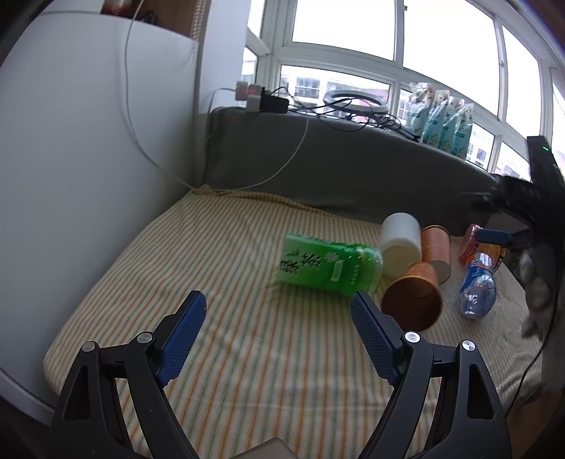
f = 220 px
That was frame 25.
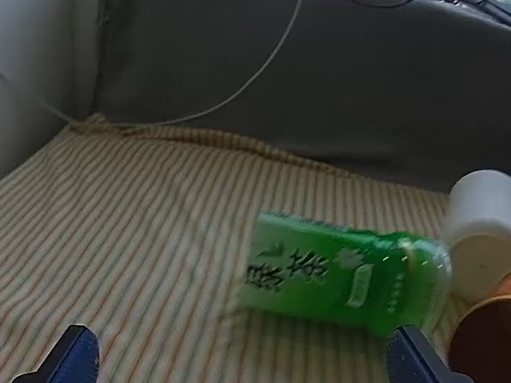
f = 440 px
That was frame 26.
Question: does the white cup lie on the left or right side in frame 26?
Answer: right

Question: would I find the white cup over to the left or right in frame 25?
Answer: right

